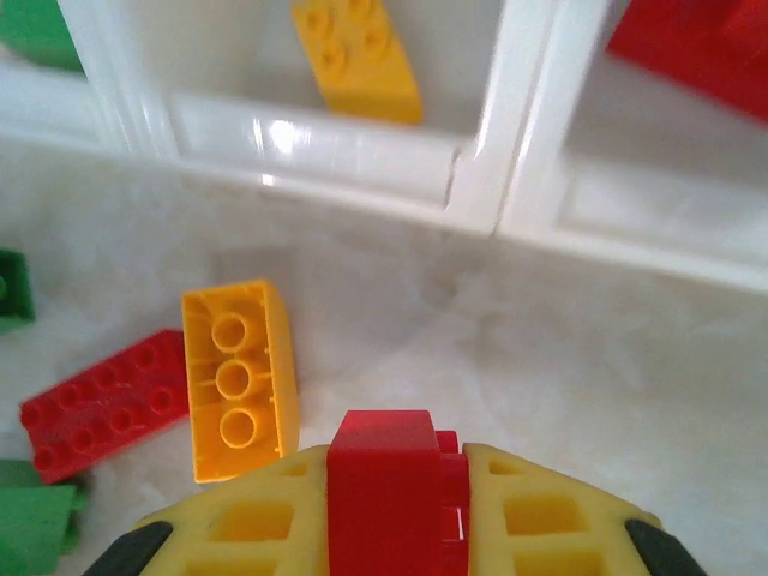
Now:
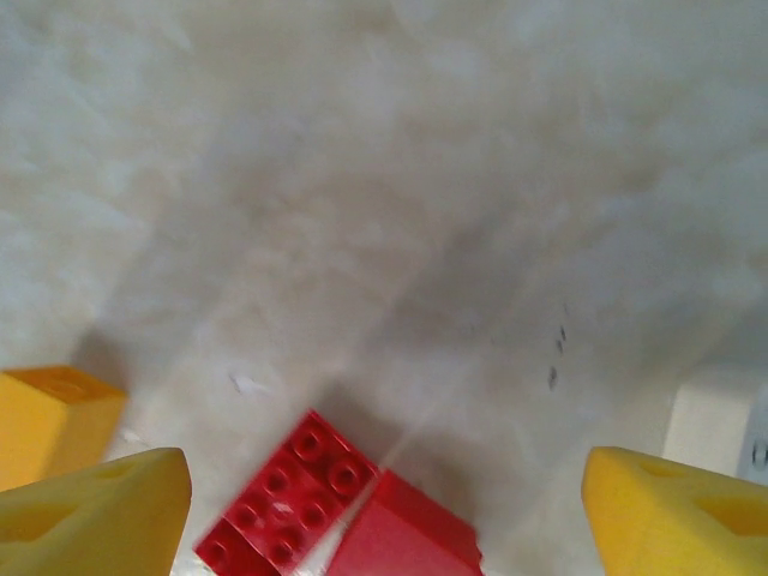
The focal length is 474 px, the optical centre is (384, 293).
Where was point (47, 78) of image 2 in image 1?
[440, 354]
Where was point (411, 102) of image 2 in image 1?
out of view
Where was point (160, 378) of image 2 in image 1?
out of view
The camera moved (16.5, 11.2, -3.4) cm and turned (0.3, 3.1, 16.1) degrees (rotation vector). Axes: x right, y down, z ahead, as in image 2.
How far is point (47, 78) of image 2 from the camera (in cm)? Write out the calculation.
Match in image 1: (440, 354)
Lens distortion: small
With the camera's turn undone = (440, 354) rotated by (-0.3, -3.1, -16.1) degrees = (429, 342)
Shift in x = 429 − 47 = 382 px
Pixels from centre = 429 − 384 = 45 px
Depth = (focal length × move right − pixels from centre × move ahead) ÷ shift = (474 × 16.5 − 45 × (-3.4)) ÷ 382 = (7821 − (-153)) ÷ 382 = 7974 ÷ 382 = 20.9 cm
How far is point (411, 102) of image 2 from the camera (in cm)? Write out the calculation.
Match in image 1: out of view, so can't triangulate
Depth ≈ 18.4 cm
